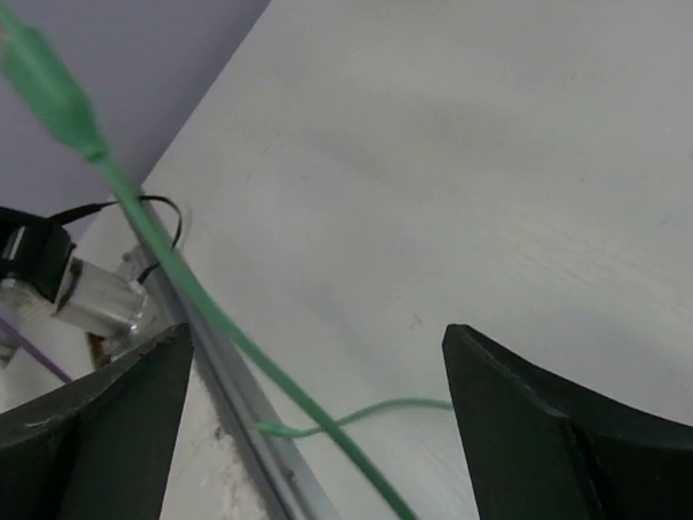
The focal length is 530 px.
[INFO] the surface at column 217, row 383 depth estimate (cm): 42.7
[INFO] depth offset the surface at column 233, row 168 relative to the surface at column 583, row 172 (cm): 28.5
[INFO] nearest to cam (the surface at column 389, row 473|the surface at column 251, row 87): surface at column 389, row 473
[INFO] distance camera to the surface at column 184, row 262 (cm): 56.0
